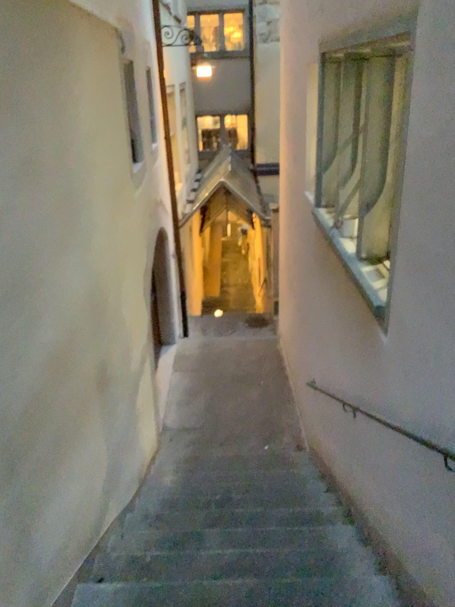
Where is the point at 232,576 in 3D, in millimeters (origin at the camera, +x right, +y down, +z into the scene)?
(29, 1413, 2557)

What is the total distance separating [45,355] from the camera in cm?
212

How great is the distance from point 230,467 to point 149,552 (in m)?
1.95

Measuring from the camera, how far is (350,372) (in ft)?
11.1

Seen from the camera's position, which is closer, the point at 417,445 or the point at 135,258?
the point at 417,445

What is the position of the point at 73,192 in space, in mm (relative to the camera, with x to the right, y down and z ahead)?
(-786, -538, 2594)

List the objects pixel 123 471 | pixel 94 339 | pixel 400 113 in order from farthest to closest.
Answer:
pixel 123 471 > pixel 94 339 > pixel 400 113

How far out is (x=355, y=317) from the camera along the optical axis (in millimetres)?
3268

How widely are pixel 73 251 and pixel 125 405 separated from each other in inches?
63.2

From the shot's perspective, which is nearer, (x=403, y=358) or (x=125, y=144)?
(x=403, y=358)

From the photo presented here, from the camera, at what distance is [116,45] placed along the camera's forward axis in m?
3.90

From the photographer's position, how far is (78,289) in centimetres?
263

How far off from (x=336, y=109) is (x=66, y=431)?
2.98 m

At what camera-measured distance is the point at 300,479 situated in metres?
4.34

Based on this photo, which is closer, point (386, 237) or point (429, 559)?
point (429, 559)

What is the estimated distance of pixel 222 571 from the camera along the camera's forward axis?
2.61 meters

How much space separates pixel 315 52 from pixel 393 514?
368 cm

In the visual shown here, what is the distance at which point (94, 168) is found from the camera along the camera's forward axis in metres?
3.06

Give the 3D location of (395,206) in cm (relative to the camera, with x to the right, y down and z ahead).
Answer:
(78, -42, 233)

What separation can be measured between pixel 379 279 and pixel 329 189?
1.45 meters

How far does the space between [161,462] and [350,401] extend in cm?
234

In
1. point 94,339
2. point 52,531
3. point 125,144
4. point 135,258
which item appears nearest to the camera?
point 52,531

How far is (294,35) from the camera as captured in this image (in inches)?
191
